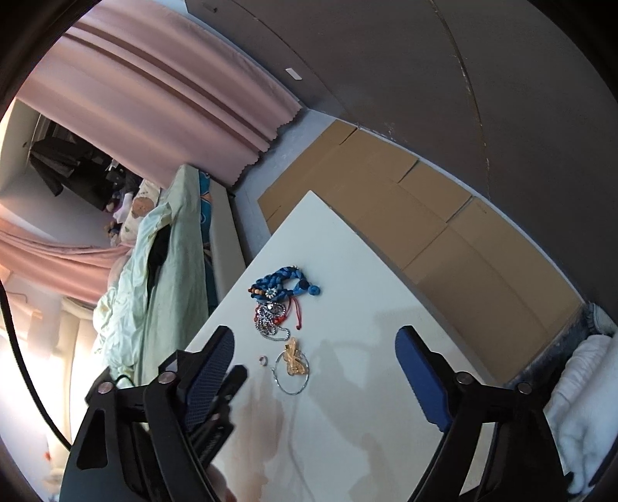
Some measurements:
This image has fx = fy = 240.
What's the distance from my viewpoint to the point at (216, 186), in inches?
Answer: 56.1 in
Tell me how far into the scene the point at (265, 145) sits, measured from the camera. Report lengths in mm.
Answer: 1440 mm
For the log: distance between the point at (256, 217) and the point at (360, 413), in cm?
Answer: 124.9 cm
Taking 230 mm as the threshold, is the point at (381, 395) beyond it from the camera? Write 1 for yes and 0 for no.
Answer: 0
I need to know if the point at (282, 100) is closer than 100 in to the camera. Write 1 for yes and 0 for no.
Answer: 1
